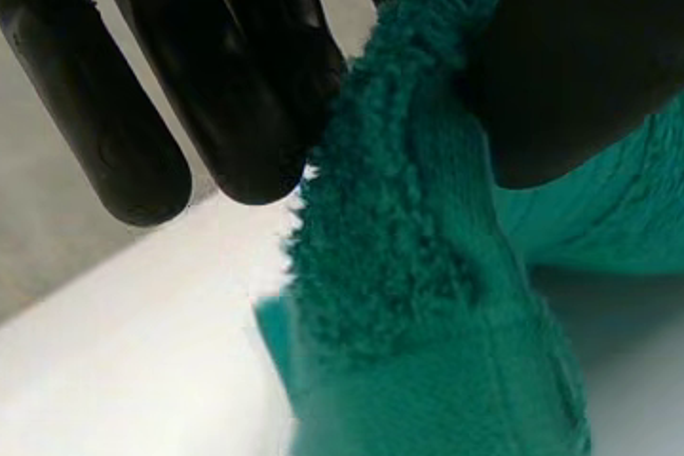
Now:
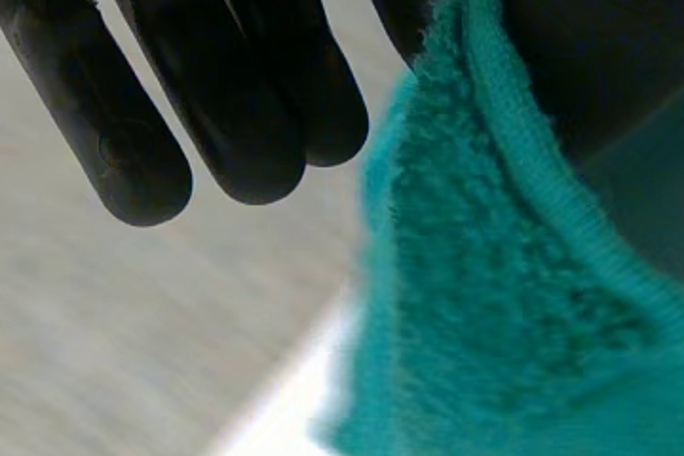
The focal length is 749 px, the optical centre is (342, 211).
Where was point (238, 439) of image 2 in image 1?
[101, 271]
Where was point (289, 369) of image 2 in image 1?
[160, 228]
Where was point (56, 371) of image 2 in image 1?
out of view
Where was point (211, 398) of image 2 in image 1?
[87, 232]
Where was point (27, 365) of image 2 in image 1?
out of view
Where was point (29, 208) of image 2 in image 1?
out of view
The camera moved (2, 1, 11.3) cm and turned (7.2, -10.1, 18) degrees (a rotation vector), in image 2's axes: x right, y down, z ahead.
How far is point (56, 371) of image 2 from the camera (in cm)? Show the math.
Match in image 1: out of view, so can't triangulate
Depth ≈ 56.1 cm
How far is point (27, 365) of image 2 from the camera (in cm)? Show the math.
Match in image 1: out of view, so can't triangulate
Depth ≈ 55.6 cm
